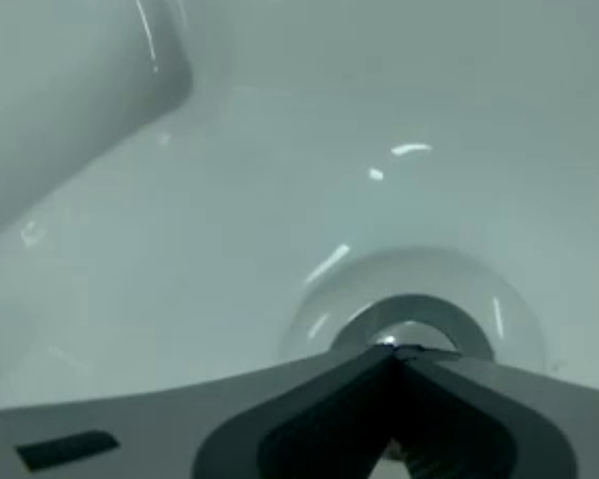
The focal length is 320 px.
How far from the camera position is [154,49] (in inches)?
18.07

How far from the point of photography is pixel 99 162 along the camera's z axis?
1.585 ft

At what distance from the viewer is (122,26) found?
0.44 metres

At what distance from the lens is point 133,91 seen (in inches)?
18.16
